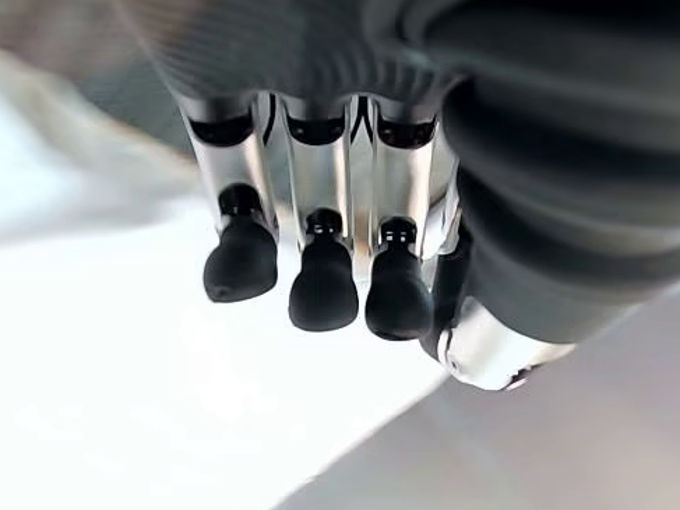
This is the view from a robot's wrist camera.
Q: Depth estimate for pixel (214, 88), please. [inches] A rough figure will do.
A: 3 inches
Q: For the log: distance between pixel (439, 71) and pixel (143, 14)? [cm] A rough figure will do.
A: 5 centimetres
